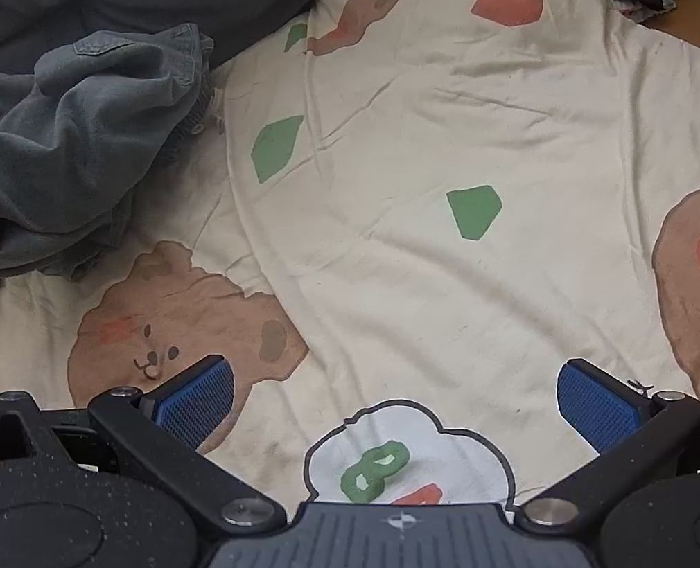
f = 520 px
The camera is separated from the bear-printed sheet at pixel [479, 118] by 43 centimeters.
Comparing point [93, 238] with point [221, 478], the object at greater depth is point [93, 238].
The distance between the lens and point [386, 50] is 51 centimeters.
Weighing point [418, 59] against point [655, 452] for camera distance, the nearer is point [655, 452].
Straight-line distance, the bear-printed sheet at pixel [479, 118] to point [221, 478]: 42 centimeters.
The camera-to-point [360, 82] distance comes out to 50 centimeters.
